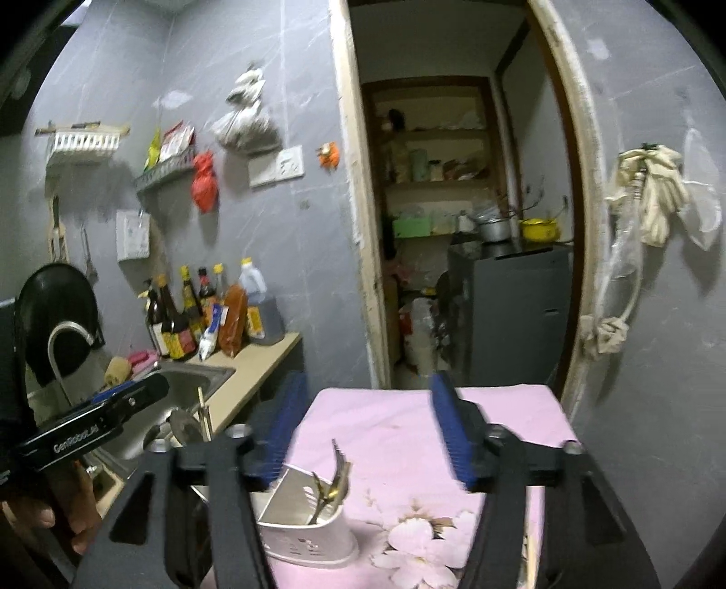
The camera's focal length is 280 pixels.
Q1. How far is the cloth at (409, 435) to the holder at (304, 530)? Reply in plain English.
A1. My estimate is 10 in.

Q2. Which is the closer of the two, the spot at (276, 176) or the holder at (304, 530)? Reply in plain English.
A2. Closer: the holder at (304, 530)

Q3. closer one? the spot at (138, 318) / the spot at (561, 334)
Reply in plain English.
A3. That would be the spot at (138, 318).

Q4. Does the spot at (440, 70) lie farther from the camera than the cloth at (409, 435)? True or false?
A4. True

